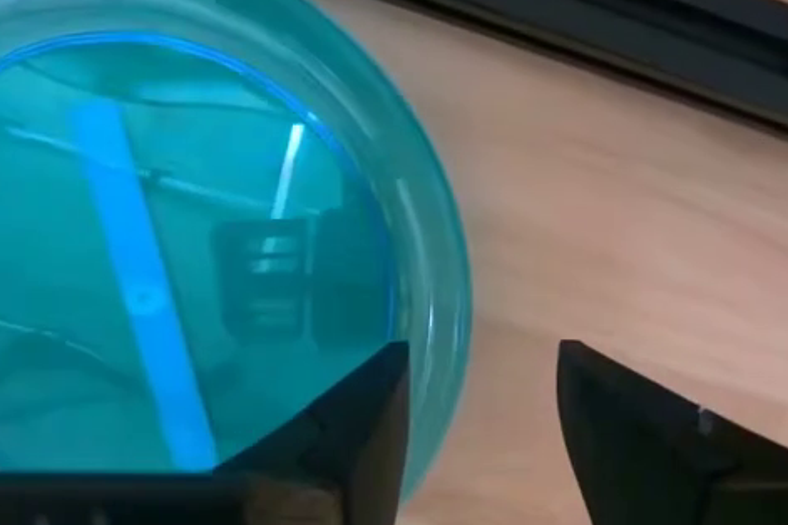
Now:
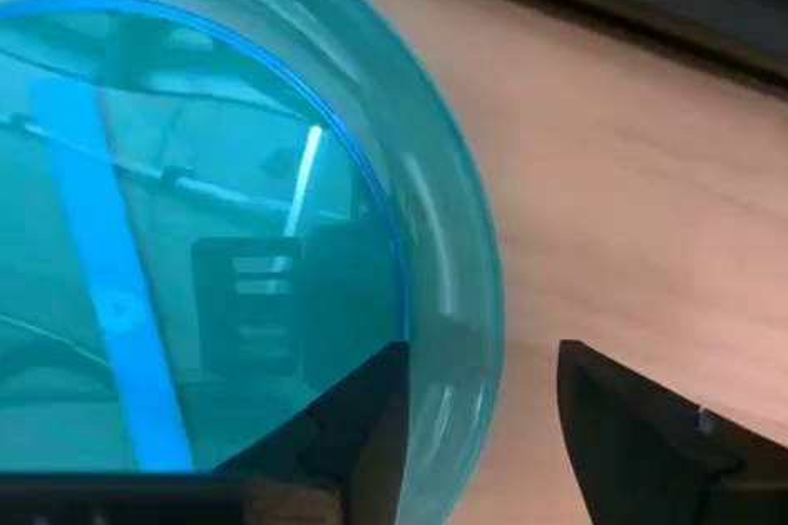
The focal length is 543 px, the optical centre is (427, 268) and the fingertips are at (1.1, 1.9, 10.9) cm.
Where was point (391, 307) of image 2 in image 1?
[375, 288]
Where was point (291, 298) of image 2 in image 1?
[298, 276]
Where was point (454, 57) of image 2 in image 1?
[428, 79]
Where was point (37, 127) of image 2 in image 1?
[67, 144]
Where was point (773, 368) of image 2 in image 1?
[705, 336]
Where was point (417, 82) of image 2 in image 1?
[396, 100]
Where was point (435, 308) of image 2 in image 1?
[415, 289]
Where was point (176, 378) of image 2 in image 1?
[196, 362]
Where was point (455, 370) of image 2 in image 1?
[432, 340]
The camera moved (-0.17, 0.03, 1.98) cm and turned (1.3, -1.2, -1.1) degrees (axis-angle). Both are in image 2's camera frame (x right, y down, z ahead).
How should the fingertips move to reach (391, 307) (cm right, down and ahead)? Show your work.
Match in image 1: (375, 288)
Lens distortion: small
Corrected for the turn = (375, 288) rotated by (-1.3, 1.2, 1.1) degrees = (386, 299)
Parallax in y = 299 - 307 = -8 px, too small to triangulate
Depth by eye ≈ 11.2 cm
Right of the camera = (x - centre x) * depth / focal length = (391 - 427) * 11.2 / 543 = -0.7 cm
Down from the camera = (y - centre y) * depth / focal length = (307 - 268) * 11.2 / 543 = 0.8 cm
From the fingertips = (right, down, depth) - fingertips = (-0.7, 0.8, 11.2) - (1.1, 1.9, 10.9) = (-1.8, -1.1, 0.3) cm
Would closing now pinch that exact spot? maybe
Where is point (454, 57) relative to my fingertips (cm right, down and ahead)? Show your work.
Match in image 1: (428, 79)
Lens distortion: small
Corrected for the turn = (428, 79) rotated by (-1.3, 1.2, 1.1) degrees = (443, 93)
Parallax in y = 93 - 57 = 36 px
Pixels from centre = 93 - 268 = -175 px
Depth = (focal length * move down - pixels from centre * move ahead) / parallax = (543 * 0.03 - (-175) * 1.98) / 36 = (16.29 - (-346.5)) / 36 = 362.79 / 36 = 10.1 cm
Right of the camera = (x - centre x) * depth / focal length = (454 - 427) * 10.1 / 543 = 0.5 cm
Down from the camera = (y - centre y) * depth / focal length = (57 - 268) * 10.1 / 543 = -3.9 cm
From the fingertips = (right, down, depth) - fingertips = (0.5, -3.9, 10.1) - (1.1, 1.9, 10.9) = (-0.6, -5.8, -0.8) cm
Would closing now pinch that exact spot? no
